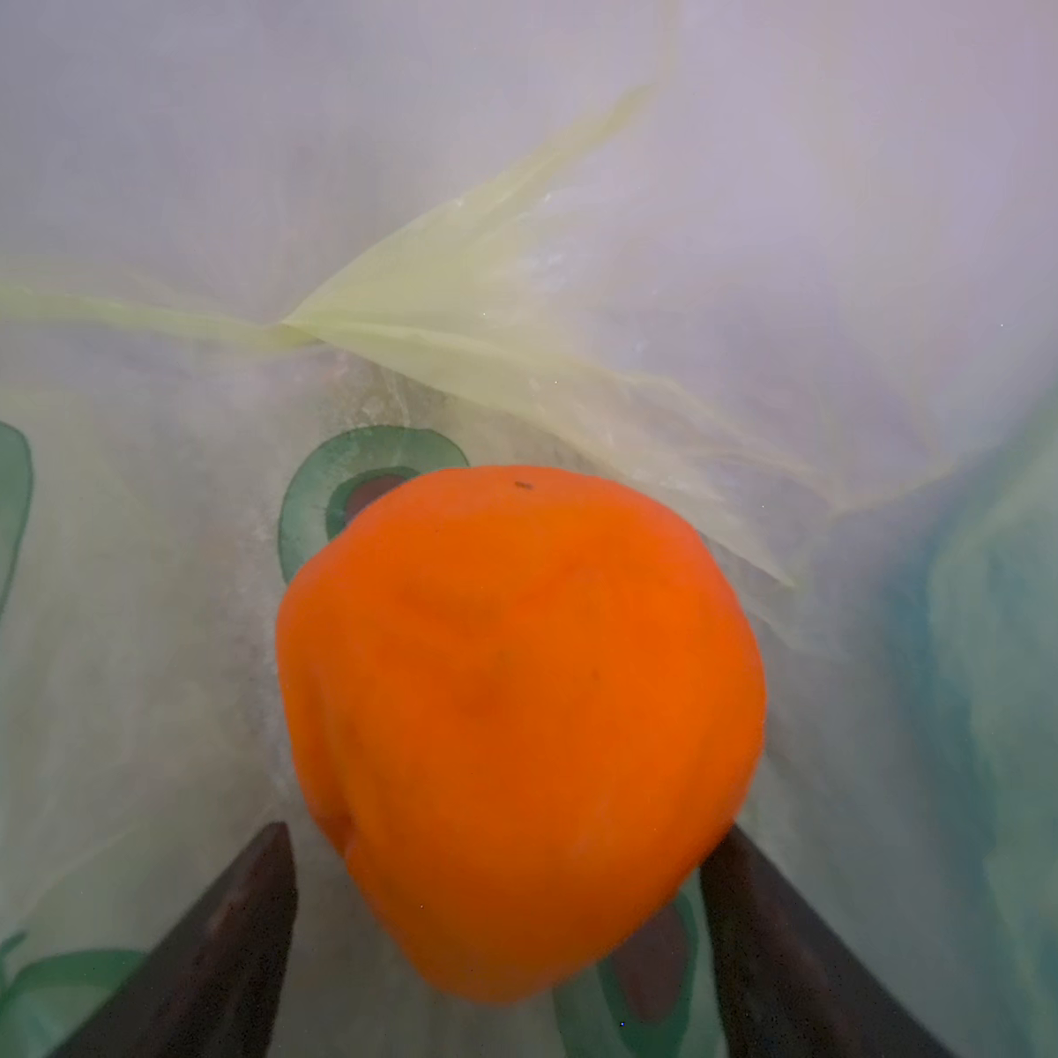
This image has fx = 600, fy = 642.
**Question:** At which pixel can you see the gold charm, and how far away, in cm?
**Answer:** This photo doesn't show any gold charm.

